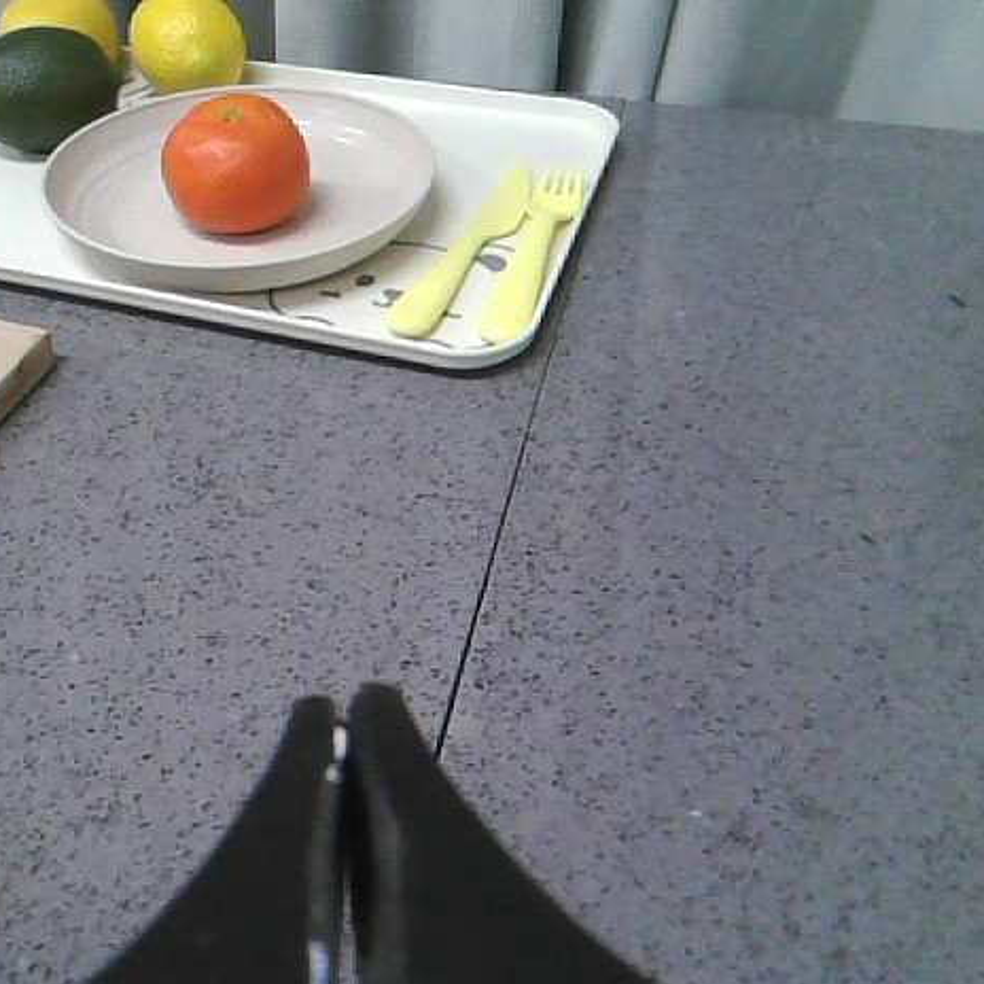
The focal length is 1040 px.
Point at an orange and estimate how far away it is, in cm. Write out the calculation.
Position in the image: (234, 157)
Edges: (162, 164), (308, 164)
Span in pixels = 308 - 162 = 146 px
True span ≈ 6.9 cm
Depth = focal length * true span / span in pixels = 1040 * 6.9 / 146 = 49.2 cm
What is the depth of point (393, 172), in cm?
55.3
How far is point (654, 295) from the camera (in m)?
0.485
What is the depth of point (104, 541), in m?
0.377
